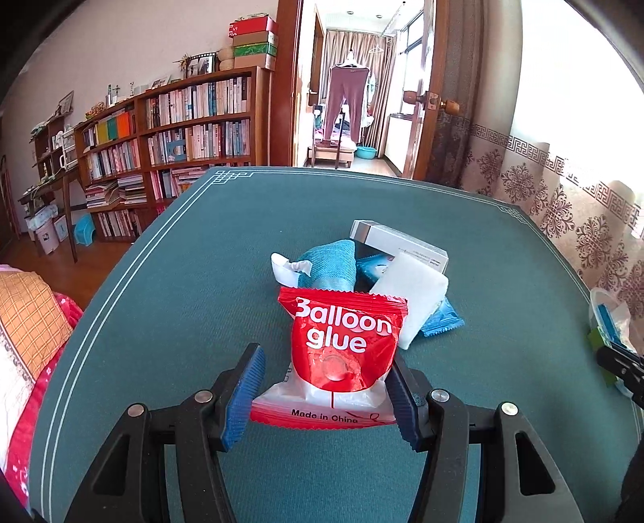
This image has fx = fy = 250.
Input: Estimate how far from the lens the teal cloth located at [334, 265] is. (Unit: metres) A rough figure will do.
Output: 0.19 m
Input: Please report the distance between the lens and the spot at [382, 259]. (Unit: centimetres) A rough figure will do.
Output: 24 cm
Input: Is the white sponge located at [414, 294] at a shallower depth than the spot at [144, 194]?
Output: yes
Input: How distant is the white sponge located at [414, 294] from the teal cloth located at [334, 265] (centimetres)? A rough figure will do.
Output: 7 cm
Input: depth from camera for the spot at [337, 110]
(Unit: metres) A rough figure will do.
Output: 2.19 m
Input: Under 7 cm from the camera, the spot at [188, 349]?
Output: no
